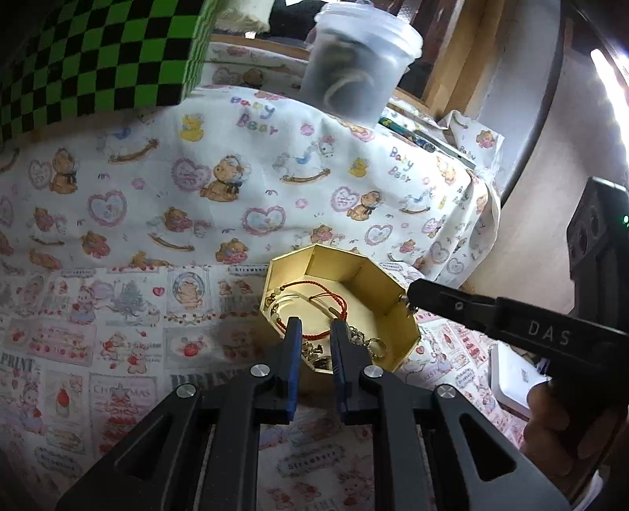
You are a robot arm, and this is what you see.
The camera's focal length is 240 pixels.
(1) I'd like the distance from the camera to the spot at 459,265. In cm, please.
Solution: 37.0
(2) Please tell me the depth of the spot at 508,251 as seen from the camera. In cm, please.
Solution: 28.8
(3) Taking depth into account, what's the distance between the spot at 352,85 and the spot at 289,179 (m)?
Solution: 0.092
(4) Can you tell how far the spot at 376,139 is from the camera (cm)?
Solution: 17.1
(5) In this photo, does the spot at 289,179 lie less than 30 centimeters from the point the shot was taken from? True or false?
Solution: true
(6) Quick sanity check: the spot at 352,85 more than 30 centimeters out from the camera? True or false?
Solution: false
